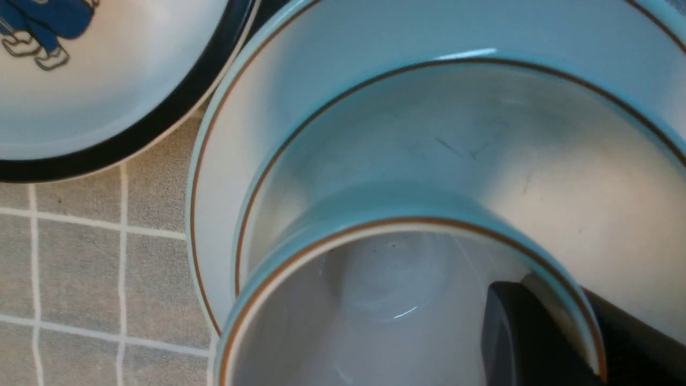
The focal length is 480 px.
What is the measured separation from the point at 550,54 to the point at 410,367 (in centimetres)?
10.7

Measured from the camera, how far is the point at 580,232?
0.162 m

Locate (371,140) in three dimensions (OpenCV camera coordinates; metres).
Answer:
(0.009, -0.020, 0.160)

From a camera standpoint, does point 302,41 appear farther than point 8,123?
No

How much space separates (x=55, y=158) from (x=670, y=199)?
0.202 meters

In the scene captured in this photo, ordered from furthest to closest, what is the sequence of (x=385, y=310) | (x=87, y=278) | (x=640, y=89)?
(x=87, y=278), (x=385, y=310), (x=640, y=89)

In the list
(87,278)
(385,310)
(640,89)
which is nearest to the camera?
(640,89)

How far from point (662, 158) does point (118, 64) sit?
183 mm

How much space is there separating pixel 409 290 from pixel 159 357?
0.110 meters

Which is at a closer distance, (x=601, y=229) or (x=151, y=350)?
(x=601, y=229)

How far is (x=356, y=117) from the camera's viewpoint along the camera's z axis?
158mm

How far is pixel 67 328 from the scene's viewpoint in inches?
8.04

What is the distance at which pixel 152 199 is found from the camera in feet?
0.613

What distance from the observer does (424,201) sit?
16.1cm

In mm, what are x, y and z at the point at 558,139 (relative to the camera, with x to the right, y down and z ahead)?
(68, -19, 156)

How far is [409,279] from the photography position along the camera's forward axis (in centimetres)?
16.8

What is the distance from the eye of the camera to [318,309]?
16.0 cm

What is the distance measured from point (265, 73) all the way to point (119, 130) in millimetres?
53

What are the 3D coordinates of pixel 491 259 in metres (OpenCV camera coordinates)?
(0.047, 0.019, 0.155)

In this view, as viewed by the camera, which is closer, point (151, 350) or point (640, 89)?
point (640, 89)

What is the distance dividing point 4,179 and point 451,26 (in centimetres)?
15.8

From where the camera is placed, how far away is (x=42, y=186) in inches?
7.54

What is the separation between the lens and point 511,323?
0.098 meters
